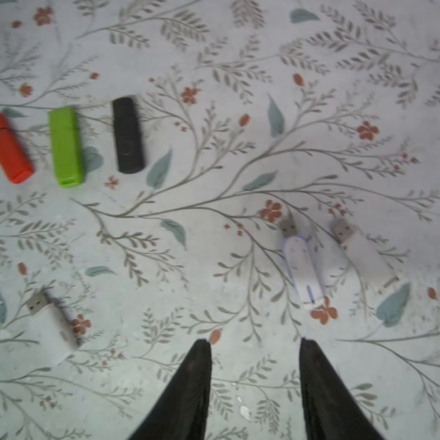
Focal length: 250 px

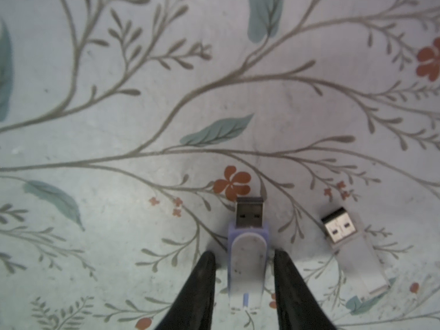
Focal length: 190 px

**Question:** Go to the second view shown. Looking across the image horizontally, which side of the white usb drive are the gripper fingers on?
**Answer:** left

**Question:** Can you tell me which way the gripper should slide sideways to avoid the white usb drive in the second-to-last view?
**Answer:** right

